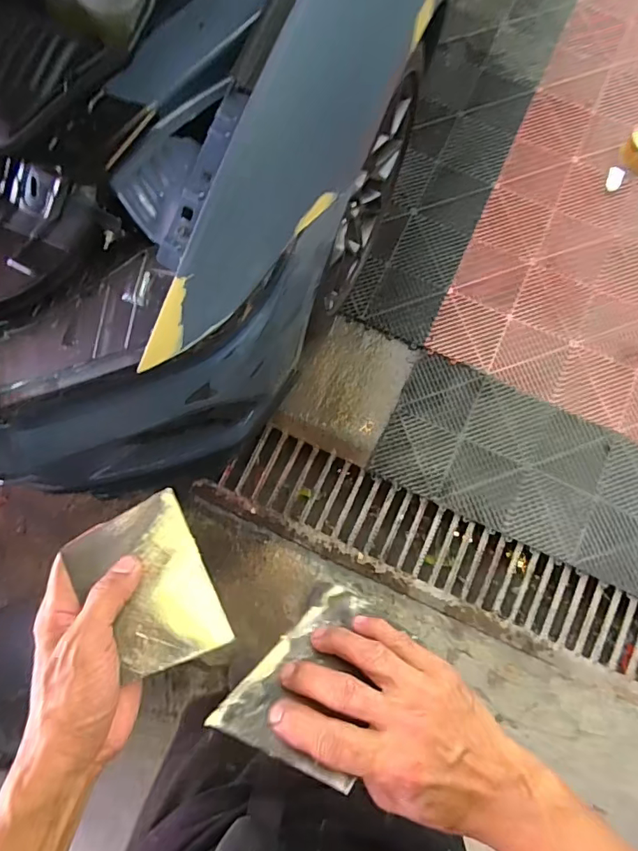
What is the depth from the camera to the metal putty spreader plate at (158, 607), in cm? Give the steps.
Opposite edges: (116, 516), (180, 665)
Physical span across the line of sight ≈ 11.8 cm
Span in the image = sqrt((180 - 116)^2 + (665 - 516)^2) = 162 px
Focal length ≈ 480 px
Depth = focal length * physical span / span in the image = 480 * 11.8 / 162 = 35.0 cm
